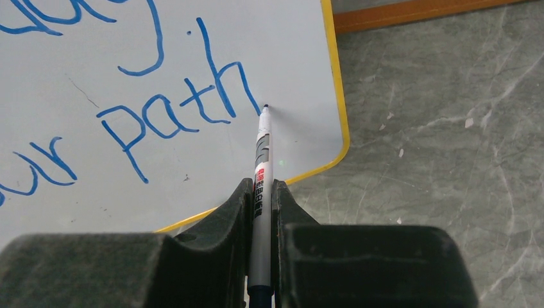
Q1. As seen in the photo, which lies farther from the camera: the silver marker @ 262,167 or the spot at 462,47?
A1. The spot at 462,47

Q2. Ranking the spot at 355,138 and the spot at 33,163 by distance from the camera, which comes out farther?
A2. The spot at 355,138

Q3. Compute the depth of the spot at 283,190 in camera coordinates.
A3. Around 12.9 centimeters

